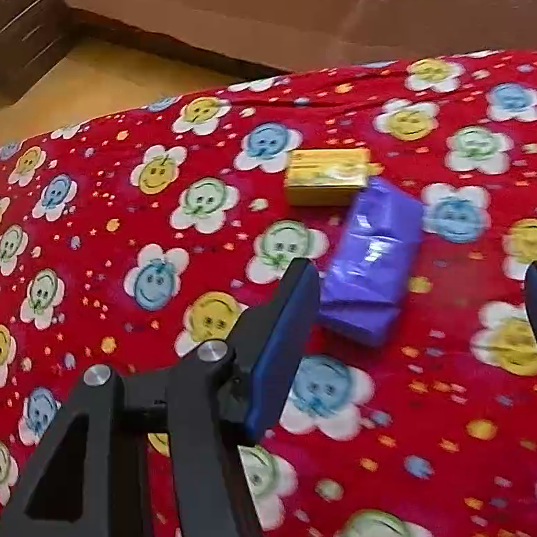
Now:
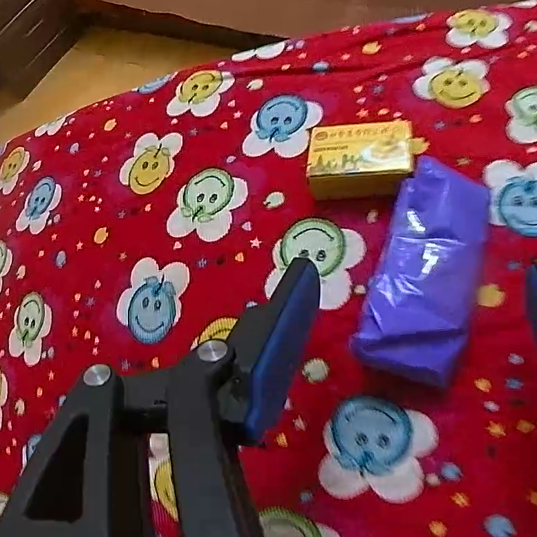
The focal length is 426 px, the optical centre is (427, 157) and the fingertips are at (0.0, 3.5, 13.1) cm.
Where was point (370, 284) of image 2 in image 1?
[329, 269]
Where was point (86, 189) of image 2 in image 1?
[100, 186]
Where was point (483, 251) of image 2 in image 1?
[416, 251]
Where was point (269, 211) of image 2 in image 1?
[254, 213]
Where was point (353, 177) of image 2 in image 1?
[321, 189]
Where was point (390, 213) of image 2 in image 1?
[346, 218]
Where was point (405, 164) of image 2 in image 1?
[361, 182]
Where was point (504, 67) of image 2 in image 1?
[452, 109]
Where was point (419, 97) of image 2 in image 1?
[378, 131]
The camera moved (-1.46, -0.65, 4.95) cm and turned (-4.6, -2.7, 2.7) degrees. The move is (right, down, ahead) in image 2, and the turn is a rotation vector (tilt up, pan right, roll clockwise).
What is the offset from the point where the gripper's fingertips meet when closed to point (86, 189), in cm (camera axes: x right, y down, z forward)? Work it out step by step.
In image 1: (100, 186)
Lens distortion: noticeable, but triangulation still works here
Without the rotation = (100, 186) rotated by (4.6, 2.7, -2.7) degrees = (133, 166)
Shift in x = 133 - 86 = 47 px
Pixels from centre = 133 - 427 = -294 px
Depth = (focal length × move right - pixels from centre × move ahead) / shift = (426 × (-1.46) - (-294) × 4.95) / 47 = (-621.96 - (-1455.3)) / 47 = 833.34 / 47 = 17.7 cm
Right of the camera ≈ -18.7 cm
Down from the camera ≈ 1.7 cm
From the fingertips = (right, down, depth) - fingertips = (-18.7, 1.7, 17.7) - (0.0, 3.5, 13.1) = (-18.7, -1.8, 4.6) cm
If I closed now, would that point be between the fingertips? no
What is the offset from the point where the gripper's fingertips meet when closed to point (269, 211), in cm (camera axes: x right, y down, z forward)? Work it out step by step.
In image 1: (254, 213)
Lens distortion: noticeable, but triangulation still works here
Without the rotation = (254, 213) rotated by (4.6, 2.7, -2.7) degrees = (280, 185)
Shift in y = 185 - 211 = -26 px
Pixels from centre = 185 - 157 = 28 px
Depth = (focal length × move down - pixels from centre × move ahead) / shift = (426 × (-0.65) - 28 × 4.95) / (-26) = (-276.9 - 138.6) / (-26) = -415.5 / (-26) = 16.0 cm
Right of the camera ≈ -6.3 cm
Down from the camera ≈ 2.2 cm
From the fingertips = (right, down, depth) - fingertips = (-6.3, 2.2, 16.0) - (0.0, 3.5, 13.1) = (-6.3, -1.3, 2.9) cm
If I closed now, would that point be between the fingertips? no
